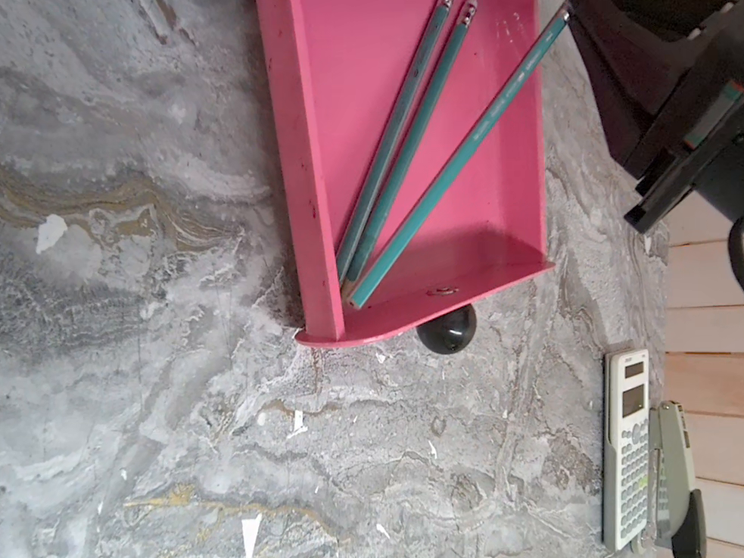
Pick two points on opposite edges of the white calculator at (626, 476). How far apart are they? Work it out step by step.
Actual span ≈ 17.0 cm
Edges: (625, 547), (628, 351)
Apparent span = √((628 - 625)² + (547 - 351)²) = 196 px
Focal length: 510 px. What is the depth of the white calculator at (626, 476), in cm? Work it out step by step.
Depth = focal length × actual span / apparent span = 510 × 17.0 / 196 = 44.2 cm
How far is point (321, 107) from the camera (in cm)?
21.0
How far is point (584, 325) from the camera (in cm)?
42.5
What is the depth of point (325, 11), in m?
0.208
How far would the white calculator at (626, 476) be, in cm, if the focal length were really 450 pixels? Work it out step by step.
Depth = focal length × actual span / apparent span = 450 × 17.0 / 196 = 39.0 cm
